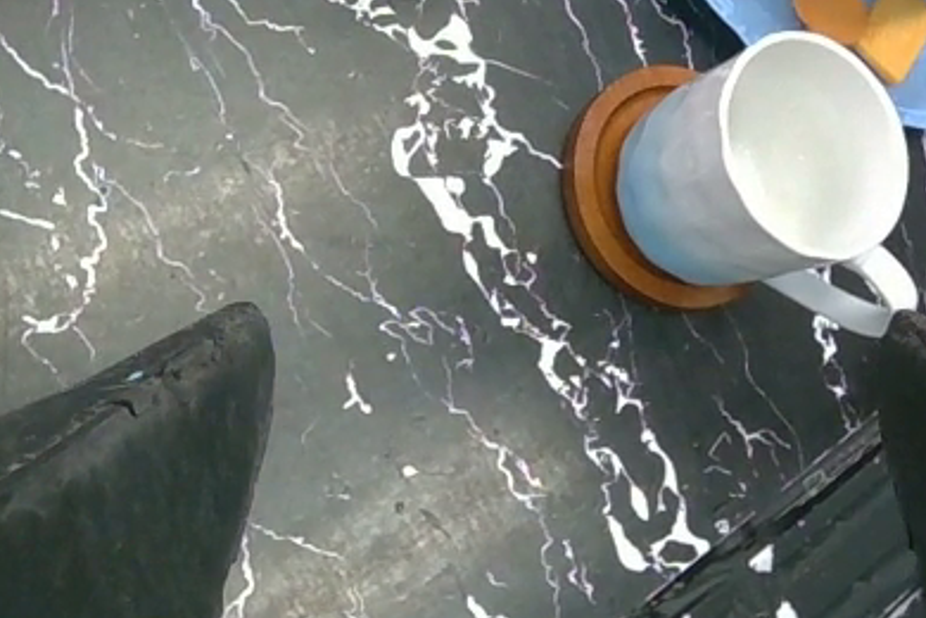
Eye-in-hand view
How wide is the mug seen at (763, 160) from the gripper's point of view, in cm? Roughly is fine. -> 11 centimetres
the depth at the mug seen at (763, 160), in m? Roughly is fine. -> 0.39 metres
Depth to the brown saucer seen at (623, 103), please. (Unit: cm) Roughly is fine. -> 45 centimetres
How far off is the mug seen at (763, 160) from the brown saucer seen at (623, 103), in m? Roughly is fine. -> 0.08 metres
